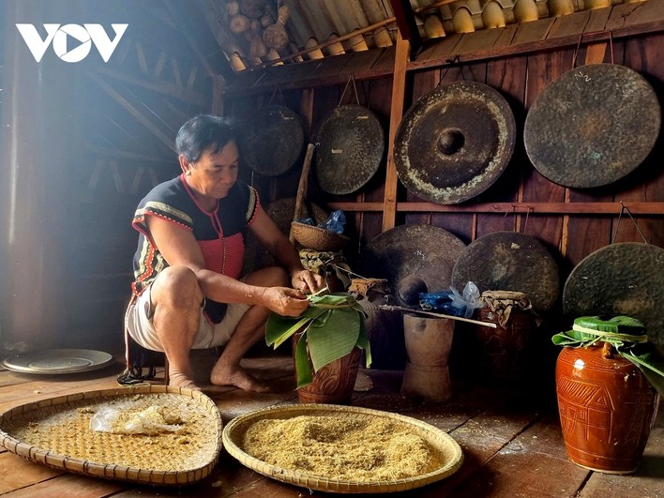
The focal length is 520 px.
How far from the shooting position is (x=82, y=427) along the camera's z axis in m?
1.62

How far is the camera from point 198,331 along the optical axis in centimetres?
234

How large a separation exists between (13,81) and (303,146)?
6.14 ft

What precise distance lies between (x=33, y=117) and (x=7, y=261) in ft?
2.62

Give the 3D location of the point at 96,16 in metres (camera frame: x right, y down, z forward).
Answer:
(-1.62, -1.59, 3.55)

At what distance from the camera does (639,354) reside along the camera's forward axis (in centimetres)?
152

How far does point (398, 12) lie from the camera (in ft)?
10.5

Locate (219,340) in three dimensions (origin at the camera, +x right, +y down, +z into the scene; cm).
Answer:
(-54, 45, 251)

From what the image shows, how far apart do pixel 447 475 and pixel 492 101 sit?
93.8 inches

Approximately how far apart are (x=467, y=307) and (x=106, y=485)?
185cm

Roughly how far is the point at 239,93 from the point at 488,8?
6.62 feet

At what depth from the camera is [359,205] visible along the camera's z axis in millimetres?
3632

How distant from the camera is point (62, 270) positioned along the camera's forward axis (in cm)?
297

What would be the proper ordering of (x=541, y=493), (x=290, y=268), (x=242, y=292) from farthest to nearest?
(x=290, y=268) → (x=242, y=292) → (x=541, y=493)

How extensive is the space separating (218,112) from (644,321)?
133 inches

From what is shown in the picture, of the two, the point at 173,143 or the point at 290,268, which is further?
the point at 173,143

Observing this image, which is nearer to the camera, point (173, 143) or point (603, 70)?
point (603, 70)

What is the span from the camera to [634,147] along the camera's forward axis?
263 cm

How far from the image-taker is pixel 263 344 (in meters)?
3.23

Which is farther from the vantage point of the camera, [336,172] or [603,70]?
[336,172]

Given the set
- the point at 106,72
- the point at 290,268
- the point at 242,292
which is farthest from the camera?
the point at 106,72

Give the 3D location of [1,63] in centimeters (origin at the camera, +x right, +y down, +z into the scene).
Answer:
(-201, -113, 315)

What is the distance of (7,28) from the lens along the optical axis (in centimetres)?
280
